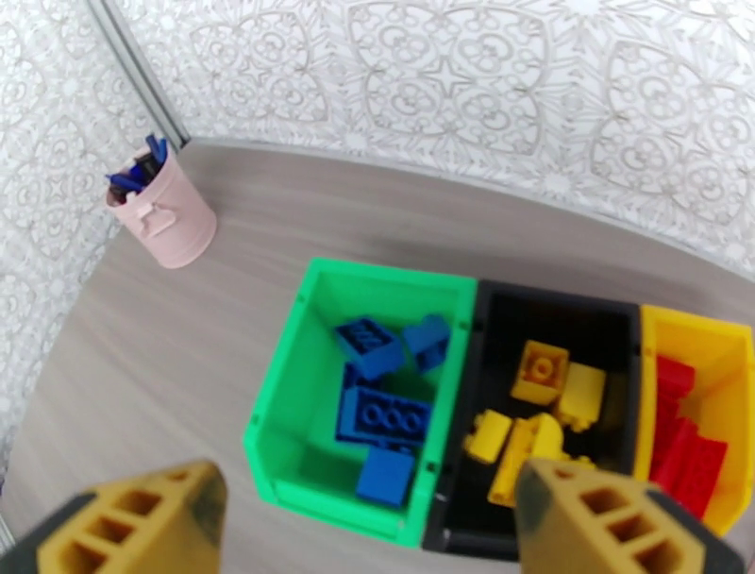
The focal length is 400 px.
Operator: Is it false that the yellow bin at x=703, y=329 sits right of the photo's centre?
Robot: no
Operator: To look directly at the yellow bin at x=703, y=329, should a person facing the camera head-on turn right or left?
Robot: left
